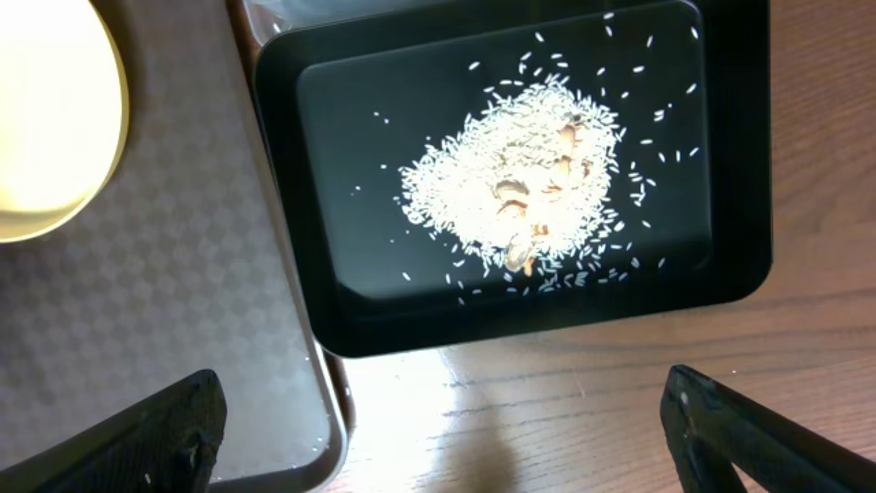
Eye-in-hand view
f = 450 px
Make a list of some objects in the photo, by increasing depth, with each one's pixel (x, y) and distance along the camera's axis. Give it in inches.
- black rectangular tray: [344, 106]; 10.9 in
- white rice pile: [452, 186]; 11.2 in
- gray baking tray: [179, 266]; 11.8 in

